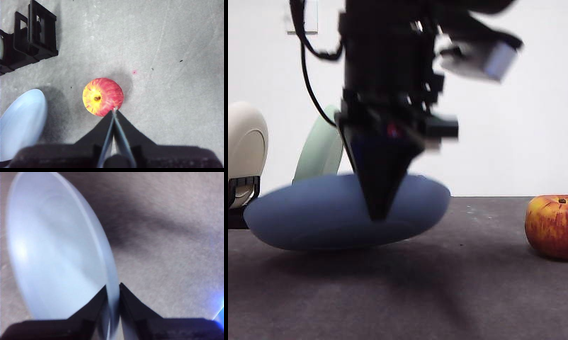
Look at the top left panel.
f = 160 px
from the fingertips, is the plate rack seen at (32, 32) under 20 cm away no
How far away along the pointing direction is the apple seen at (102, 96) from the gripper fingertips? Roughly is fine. 13 cm
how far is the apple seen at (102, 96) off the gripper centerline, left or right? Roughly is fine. 2 cm left
